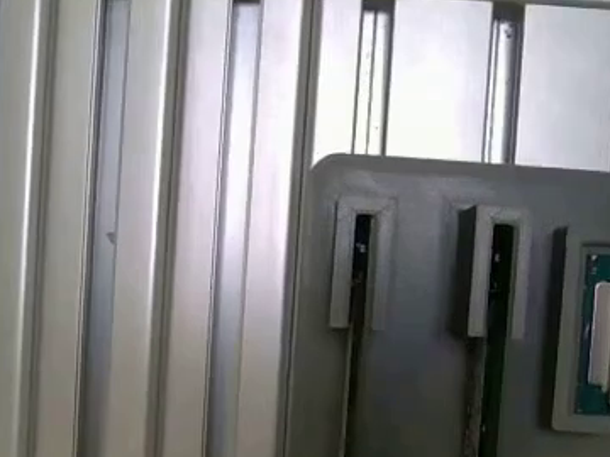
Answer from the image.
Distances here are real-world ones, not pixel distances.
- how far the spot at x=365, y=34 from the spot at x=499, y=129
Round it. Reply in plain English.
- The actual distance between the spot at x=365, y=34 and the spot at x=499, y=129 is close to 5 cm.
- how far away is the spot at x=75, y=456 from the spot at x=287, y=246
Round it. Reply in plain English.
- Measured point to point, the spot at x=287, y=246 and the spot at x=75, y=456 are 9 cm apart.
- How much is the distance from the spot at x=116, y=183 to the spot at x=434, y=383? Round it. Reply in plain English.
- From the spot at x=116, y=183 to the spot at x=434, y=383 it is 11 cm.
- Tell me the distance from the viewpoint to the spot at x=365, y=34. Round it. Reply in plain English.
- The distance between the lens and the spot at x=365, y=34 is 21 cm.
